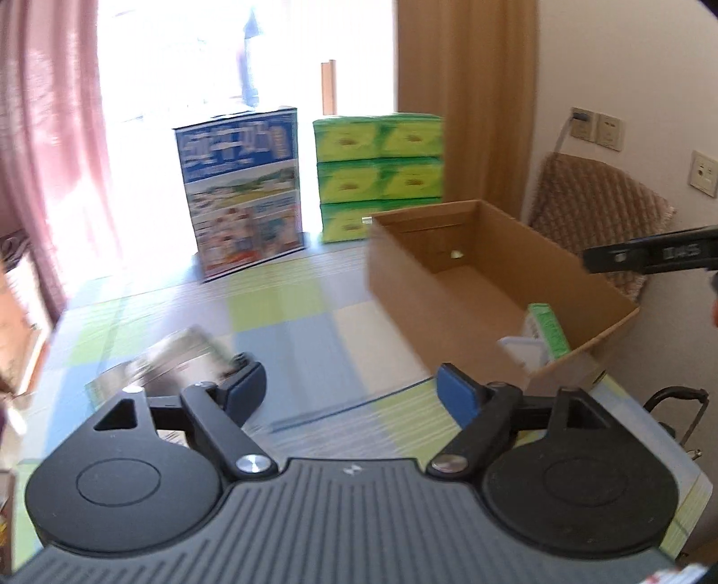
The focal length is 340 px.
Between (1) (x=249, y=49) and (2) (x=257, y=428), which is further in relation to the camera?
(1) (x=249, y=49)

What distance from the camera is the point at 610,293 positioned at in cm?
31.8

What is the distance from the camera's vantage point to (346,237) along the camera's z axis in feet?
2.228

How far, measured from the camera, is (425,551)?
1.50 inches

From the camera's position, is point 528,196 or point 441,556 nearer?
point 441,556

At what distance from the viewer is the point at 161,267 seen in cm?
61.3

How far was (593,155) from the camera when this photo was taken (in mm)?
680

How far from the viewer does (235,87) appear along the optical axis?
1583mm

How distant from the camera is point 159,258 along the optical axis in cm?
64.2

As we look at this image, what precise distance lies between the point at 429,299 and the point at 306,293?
0.814 ft

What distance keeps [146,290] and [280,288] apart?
0.878ft

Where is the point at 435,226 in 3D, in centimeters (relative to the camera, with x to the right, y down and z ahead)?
(13.5, -9.6, 52.3)

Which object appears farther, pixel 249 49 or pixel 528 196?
pixel 249 49

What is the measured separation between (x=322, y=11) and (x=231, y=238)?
89.1 centimetres

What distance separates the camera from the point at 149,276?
0.585 metres

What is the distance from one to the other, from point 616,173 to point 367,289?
68.6 cm

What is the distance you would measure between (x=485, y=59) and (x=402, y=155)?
408 millimetres

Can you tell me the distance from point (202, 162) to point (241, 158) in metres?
0.067

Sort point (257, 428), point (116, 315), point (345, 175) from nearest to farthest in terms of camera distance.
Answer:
point (257, 428), point (116, 315), point (345, 175)

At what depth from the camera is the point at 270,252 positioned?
2.030 ft

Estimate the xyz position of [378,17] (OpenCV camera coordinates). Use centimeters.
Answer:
(6.0, -61.6, 58.5)

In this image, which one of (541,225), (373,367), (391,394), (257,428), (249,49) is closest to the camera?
(257,428)

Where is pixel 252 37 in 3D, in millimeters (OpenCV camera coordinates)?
(-581, -1453, 1504)
